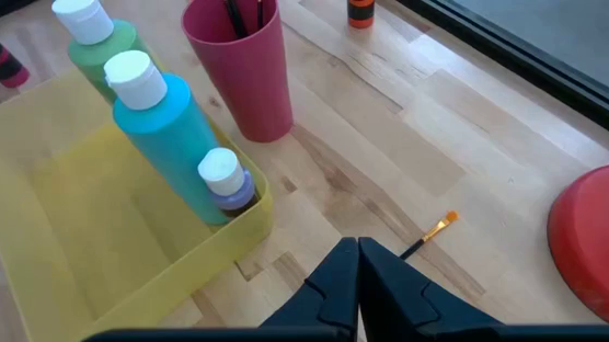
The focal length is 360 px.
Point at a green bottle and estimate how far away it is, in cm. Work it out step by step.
Location: (106, 37)
Edge pixels: (72, 62), (119, 19)
Size in the image = sqrt((119 - 72)^2 + (62 - 19)^2) = 64 px
Real size ≈ 4.5 cm
Distance = focal length * real size / size in the image = 360 * 4.5 / 64 = 25.3 cm
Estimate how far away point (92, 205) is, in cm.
34.9
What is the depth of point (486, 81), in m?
0.390
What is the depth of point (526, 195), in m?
0.320
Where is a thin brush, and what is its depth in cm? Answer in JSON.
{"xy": [452, 217], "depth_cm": 31.4}
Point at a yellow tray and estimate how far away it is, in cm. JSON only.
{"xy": [108, 250], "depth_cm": 32.4}
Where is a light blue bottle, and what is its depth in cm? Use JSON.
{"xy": [158, 115], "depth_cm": 21.0}
